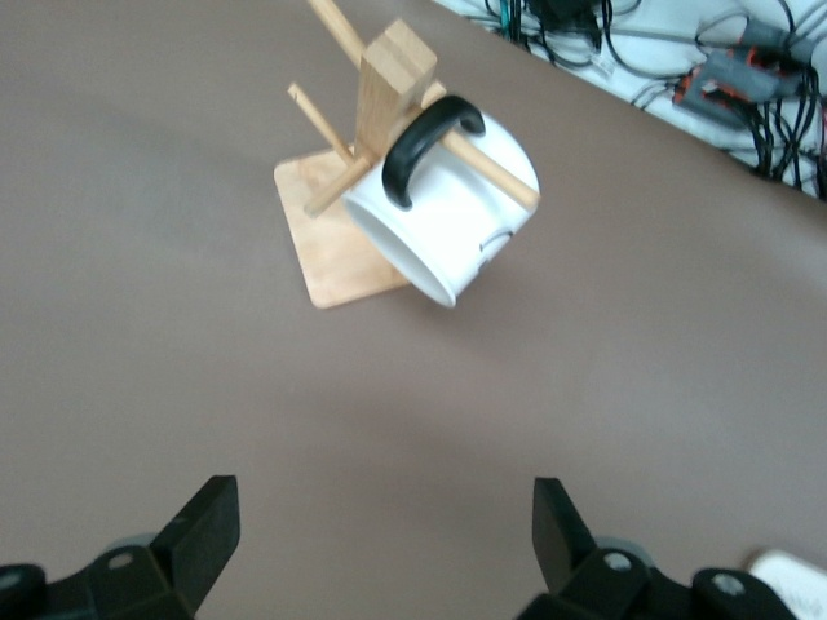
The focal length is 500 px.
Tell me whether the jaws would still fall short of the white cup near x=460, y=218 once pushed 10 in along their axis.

No.

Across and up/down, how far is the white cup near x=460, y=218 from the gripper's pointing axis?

You'd move 1.3 in right and 4.1 in up.

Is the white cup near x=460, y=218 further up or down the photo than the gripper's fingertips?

The white cup near x=460, y=218 is further up in the photo.

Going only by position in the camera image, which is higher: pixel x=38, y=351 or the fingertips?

Pixel x=38, y=351 is higher in the camera image.

